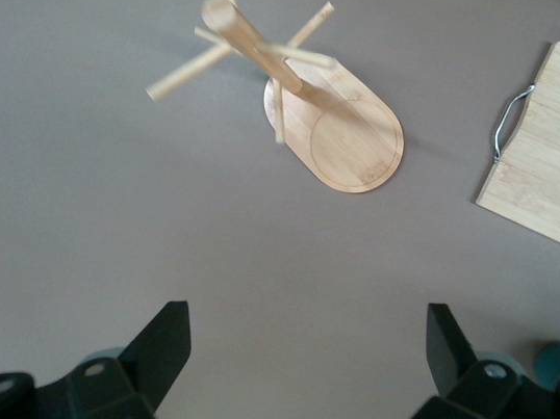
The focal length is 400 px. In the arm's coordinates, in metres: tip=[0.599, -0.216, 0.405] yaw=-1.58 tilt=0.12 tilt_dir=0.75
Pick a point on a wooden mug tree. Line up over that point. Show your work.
Wooden mug tree: at (340, 128)
Going straight down, the gripper lands at: (350, 216)
Error right in the image ≈ -0.010 m
Error up in the image ≈ 0.124 m
Image right, in the arm's axes = (cos(yaw), sin(yaw)) = (cos(-1.58), sin(-1.58)) = (-0.009, -1.000)
Image up, in the arm's axes = (-sin(yaw), cos(yaw)) = (1.000, -0.009)
Move = error right × image right + error up × image up = -0.010 × (-0.009, -1.000) + 0.124 × (1.000, -0.009) = (0.124, 0.009) m
Target = tip + move = (0.599, -0.216) + (0.124, 0.009) = (0.723, -0.207) m
Length of the move = √(0.124² + 0.009²) = 0.124 m
Lined up before the move (within 0.02 m)? 0.124 ≥ 0.02, so no
